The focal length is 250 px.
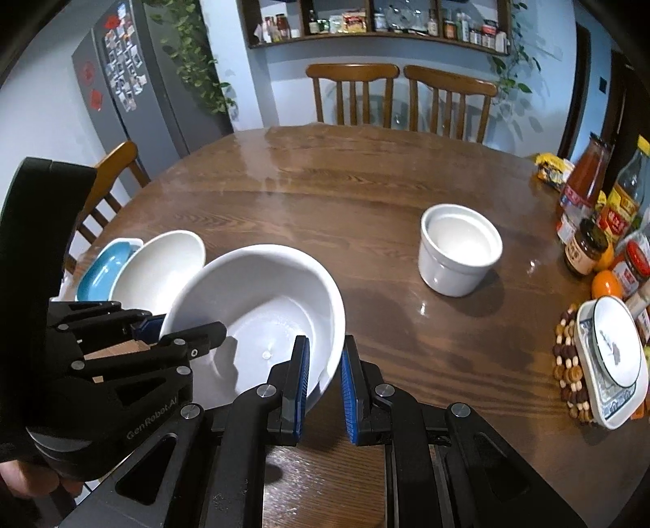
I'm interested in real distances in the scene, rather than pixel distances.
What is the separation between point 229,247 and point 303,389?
263 mm

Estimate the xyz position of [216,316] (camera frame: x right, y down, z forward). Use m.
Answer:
(-0.075, 0.027, 0.165)

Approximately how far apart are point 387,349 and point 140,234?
450mm

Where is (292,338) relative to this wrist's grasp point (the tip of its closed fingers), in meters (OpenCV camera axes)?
(-0.021, 0.003, 0.031)

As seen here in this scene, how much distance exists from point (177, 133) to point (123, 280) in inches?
44.91

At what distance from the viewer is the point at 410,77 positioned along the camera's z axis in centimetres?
76.8

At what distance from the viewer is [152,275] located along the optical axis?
0.262m

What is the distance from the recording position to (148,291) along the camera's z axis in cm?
25.8

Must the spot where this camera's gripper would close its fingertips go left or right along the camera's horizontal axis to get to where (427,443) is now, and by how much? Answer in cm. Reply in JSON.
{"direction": "right", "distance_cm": 2.8}

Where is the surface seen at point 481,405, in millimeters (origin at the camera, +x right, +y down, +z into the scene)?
(137, 110, 163)

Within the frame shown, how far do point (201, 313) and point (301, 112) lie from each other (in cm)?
147.8

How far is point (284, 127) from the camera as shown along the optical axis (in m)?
0.577

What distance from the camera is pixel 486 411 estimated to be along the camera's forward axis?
0.523ft

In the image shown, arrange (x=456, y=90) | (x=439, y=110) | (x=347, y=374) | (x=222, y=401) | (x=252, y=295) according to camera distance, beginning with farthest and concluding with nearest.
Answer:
(x=439, y=110) → (x=456, y=90) → (x=252, y=295) → (x=222, y=401) → (x=347, y=374)

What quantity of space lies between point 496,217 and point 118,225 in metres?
0.723

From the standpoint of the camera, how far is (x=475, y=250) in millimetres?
222

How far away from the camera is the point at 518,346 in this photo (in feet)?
0.613

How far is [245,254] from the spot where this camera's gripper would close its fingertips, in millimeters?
78

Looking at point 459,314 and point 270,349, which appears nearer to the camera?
point 270,349

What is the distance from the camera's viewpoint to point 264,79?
1058mm

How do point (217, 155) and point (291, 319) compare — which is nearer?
point (291, 319)

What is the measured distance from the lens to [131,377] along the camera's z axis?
0.078 m

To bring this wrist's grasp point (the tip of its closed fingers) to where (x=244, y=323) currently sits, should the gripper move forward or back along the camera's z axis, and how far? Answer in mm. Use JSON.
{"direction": "forward", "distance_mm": 43}

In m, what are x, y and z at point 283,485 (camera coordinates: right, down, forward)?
(-0.030, 0.163, 0.146)

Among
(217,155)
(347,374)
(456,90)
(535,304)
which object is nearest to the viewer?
(347,374)

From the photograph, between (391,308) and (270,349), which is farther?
(391,308)

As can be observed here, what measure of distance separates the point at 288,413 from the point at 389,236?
0.841 feet
